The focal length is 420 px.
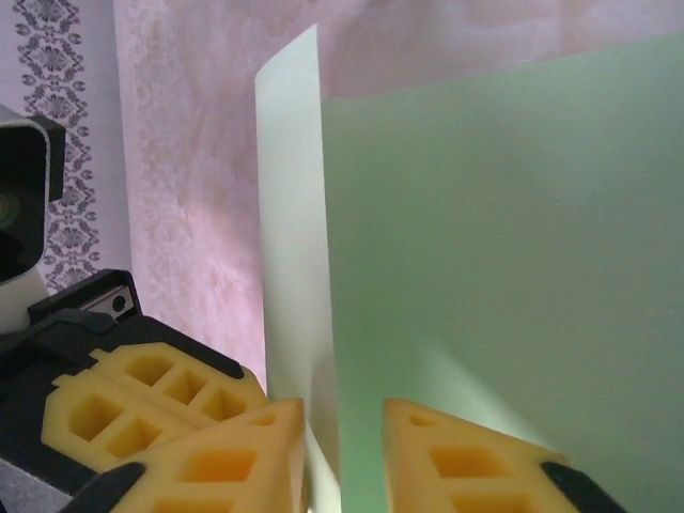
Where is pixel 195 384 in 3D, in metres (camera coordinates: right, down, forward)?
(-0.041, 0.035, 0.118)

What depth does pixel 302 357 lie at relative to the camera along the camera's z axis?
0.122m

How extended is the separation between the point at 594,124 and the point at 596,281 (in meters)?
0.028

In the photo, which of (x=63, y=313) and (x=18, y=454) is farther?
(x=63, y=313)

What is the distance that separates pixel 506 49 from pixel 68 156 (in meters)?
0.649

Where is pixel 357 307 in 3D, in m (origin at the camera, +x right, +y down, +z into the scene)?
(0.005, 0.015, 0.137)

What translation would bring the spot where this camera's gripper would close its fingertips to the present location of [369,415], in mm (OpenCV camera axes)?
(8, 14, 42)

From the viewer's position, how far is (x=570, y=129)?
0.078 metres

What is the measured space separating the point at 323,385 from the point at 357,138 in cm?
7.4

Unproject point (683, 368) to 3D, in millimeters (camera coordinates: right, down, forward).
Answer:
(55, 17, 67)

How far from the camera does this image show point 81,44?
1.853 ft

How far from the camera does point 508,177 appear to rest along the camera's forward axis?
9.0 cm

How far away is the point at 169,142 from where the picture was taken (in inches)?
13.26

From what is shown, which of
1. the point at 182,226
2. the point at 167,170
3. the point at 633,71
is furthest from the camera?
the point at 167,170

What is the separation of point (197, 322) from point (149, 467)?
0.876 ft

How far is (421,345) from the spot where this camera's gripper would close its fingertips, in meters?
0.034

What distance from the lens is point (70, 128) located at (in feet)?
1.878

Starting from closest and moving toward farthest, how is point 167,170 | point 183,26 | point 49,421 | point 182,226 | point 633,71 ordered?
point 633,71 → point 49,421 → point 183,26 → point 182,226 → point 167,170

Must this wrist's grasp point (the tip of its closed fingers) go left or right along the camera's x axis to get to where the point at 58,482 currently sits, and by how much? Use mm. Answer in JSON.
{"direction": "left", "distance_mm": 57}

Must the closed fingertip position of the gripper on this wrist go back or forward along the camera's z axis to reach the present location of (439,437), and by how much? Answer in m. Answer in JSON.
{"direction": "back", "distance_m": 0.021}

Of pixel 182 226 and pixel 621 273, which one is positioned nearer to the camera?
pixel 621 273

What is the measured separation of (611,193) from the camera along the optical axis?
0.074 metres

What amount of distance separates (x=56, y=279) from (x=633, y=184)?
69.2 centimetres

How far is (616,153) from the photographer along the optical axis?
2.84 inches

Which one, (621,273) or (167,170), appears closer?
(621,273)

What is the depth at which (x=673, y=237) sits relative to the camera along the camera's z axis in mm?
67

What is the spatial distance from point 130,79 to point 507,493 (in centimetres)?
52.6
